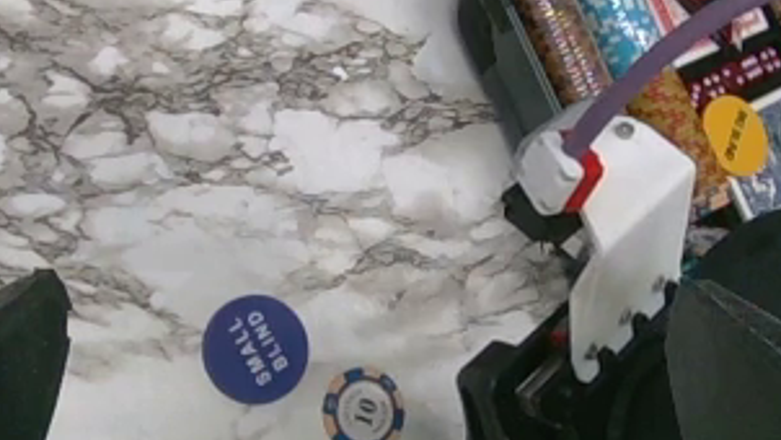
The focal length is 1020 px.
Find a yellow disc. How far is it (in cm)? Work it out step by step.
Pixel: (738, 133)
Endpoints: (722, 100), (754, 173)
Size in the image = √((754 − 722)² + (173 − 100)²) = 80 px
Physical size ≈ 4.5 cm
Distance = focal length × physical size / size in the image = 1020 × 4.5 / 80 = 57.4 cm
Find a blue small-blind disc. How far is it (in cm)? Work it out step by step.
Pixel: (254, 348)
Endpoints: (203, 349), (309, 349)
Size in the image = 309 − 203 = 106 px
Physical size ≈ 4.7 cm
Distance = focal length × physical size / size in the image = 1020 × 4.7 / 106 = 45.2 cm
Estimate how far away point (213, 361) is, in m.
0.43
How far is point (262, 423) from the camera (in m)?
0.44
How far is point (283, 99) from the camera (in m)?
0.48
